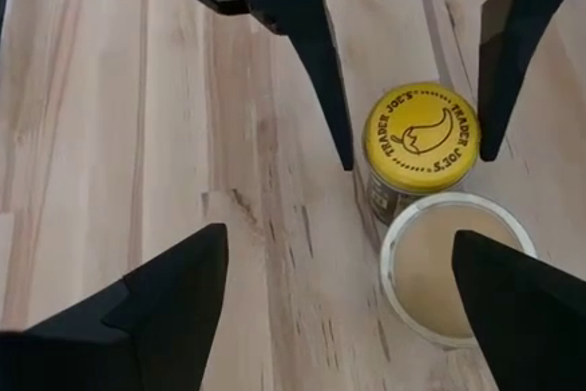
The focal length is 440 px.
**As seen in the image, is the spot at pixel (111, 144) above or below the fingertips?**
above

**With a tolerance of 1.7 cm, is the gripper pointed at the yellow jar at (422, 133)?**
no

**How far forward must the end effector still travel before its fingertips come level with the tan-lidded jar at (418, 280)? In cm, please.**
~4.5 cm

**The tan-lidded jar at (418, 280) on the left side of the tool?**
no

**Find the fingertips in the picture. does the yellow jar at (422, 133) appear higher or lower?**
higher

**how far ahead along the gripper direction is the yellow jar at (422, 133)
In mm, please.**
~82 mm

